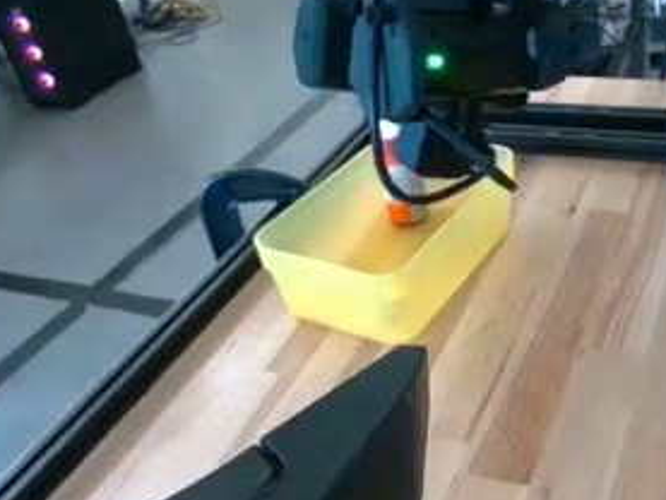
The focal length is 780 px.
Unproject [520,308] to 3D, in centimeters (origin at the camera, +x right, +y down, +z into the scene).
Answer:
(13.6, 4.3, 55.2)

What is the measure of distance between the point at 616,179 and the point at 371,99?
12.08 inches

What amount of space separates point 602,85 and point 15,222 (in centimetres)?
236.2

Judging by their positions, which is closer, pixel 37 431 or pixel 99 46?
pixel 37 431

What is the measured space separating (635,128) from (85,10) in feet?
10.80

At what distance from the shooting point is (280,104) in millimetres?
3258

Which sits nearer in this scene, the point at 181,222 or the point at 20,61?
the point at 181,222

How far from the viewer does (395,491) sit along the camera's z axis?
0.280 ft

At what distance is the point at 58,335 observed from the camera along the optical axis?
218.7 centimetres

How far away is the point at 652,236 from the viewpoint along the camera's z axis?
58.7 centimetres

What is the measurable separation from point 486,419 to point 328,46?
0.25m

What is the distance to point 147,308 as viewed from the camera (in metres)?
2.21

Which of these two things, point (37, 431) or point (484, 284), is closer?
point (484, 284)

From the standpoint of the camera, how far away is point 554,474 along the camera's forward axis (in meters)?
0.42

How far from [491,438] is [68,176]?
277.6cm

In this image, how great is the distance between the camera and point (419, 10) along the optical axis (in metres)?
0.42

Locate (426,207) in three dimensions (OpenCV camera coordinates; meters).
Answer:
(0.082, -0.036, 0.672)

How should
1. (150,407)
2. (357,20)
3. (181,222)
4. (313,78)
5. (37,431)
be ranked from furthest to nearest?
(181,222) → (37,431) → (150,407) → (313,78) → (357,20)

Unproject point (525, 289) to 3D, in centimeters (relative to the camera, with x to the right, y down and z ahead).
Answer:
(14.4, 3.0, 56.9)

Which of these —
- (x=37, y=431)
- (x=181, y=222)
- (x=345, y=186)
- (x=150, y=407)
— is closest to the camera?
(x=150, y=407)

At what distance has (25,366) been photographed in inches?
82.93

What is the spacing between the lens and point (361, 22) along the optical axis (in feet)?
1.52

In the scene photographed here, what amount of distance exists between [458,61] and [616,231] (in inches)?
10.00
